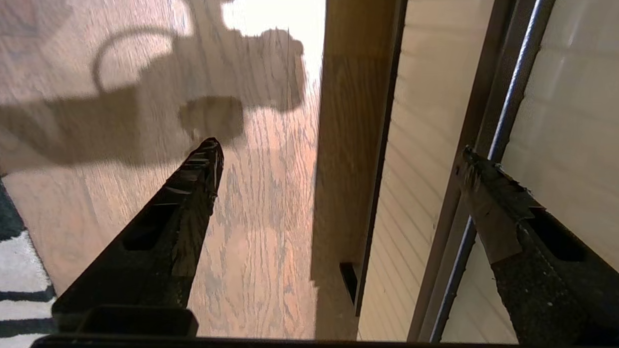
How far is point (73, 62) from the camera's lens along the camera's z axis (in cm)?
34.5

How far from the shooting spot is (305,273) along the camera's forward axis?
54.4 centimetres

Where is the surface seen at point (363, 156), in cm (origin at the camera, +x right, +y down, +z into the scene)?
(7.7, -2.6, 45.9)

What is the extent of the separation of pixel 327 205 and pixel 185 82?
258 mm

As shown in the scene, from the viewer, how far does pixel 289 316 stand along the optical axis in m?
0.585

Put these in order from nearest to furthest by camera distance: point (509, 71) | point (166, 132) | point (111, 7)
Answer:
point (509, 71) → point (111, 7) → point (166, 132)

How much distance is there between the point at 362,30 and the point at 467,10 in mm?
226

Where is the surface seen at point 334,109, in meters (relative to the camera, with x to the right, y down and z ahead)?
(0.032, -0.085, 0.422)

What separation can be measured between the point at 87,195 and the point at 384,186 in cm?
37.2

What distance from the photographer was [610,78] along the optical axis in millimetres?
107

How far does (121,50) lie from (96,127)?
0.315ft

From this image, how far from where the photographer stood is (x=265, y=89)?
396mm

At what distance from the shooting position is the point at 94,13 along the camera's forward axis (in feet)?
1.080

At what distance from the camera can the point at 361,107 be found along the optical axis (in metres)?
0.426

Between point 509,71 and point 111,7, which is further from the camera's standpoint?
point 111,7

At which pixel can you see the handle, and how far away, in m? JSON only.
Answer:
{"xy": [510, 92], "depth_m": 0.145}

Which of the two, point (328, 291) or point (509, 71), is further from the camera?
point (328, 291)

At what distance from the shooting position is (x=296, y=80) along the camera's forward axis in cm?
39.7
